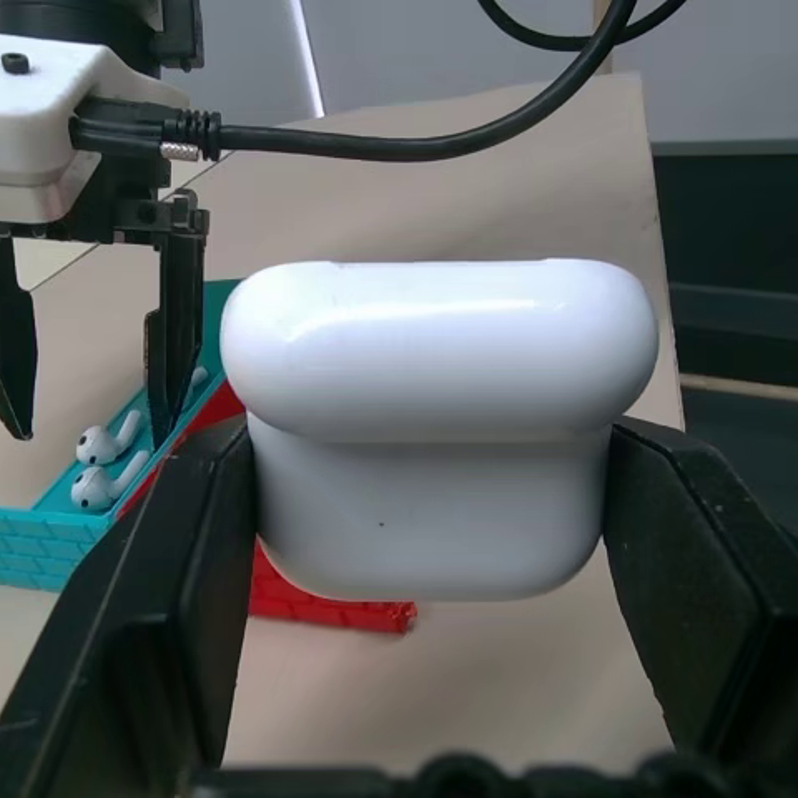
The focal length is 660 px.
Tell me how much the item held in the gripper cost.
Can't tell from the photo.
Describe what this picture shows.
A black gripper holds a glossy white earbud case above a beige surface, with teal and red trays, white earbuds and another robot gripper behind it.
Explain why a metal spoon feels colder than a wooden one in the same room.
Metal conducts heat away from your hand faster than wood does.
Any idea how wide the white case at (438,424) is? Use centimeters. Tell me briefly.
Around 4.7 cm, I'd say.
